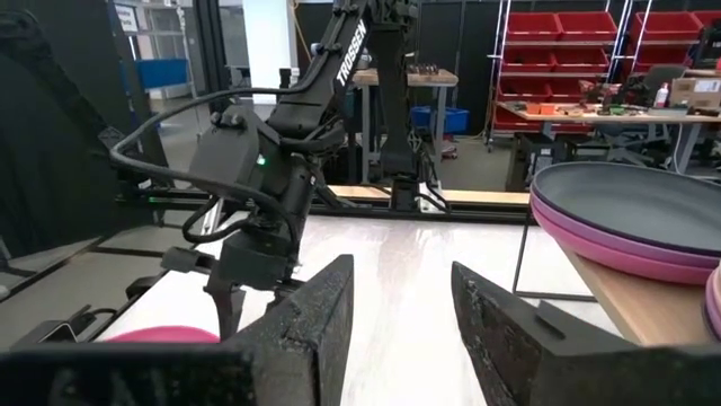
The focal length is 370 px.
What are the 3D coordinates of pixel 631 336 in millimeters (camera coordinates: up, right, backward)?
(-87, 179, -239)

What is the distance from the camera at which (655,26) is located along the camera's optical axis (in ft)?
11.202

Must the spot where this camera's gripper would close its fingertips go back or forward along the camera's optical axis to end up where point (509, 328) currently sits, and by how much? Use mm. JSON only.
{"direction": "back", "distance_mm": 40}

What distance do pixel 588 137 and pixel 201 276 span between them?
3.286 m

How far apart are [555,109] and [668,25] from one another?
1.667 metres

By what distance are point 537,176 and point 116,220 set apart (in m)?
3.100

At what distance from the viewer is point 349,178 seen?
2.943 m

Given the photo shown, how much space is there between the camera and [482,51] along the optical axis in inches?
144.47

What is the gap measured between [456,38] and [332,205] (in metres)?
3.554

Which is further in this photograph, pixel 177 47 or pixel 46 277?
pixel 177 47

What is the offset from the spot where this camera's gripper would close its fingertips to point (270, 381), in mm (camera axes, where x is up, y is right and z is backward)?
(-2, -21, 66)

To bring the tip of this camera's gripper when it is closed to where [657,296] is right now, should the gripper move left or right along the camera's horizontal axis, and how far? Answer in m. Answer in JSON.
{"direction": "right", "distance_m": 0.207}

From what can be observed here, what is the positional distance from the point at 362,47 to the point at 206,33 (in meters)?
0.353

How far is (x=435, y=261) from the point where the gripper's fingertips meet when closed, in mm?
497

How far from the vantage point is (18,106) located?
7.159 ft

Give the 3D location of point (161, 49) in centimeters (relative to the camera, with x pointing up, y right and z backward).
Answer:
(183.3, -234.6, -423.5)

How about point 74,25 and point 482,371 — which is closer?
point 482,371

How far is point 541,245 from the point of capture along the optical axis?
62.6cm

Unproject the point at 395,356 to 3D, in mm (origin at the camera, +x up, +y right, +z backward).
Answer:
(-170, 38, -410)

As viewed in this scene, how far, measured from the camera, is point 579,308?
1.572 ft

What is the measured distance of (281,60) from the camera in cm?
374.5

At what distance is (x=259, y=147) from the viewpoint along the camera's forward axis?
310 mm

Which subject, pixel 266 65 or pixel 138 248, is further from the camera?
pixel 266 65

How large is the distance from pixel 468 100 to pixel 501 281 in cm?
366.1

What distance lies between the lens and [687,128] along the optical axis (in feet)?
9.645

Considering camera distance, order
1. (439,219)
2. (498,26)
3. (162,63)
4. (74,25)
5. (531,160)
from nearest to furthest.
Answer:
1. (439,219)
2. (74,25)
3. (531,160)
4. (498,26)
5. (162,63)

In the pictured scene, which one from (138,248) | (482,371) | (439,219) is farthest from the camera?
(138,248)
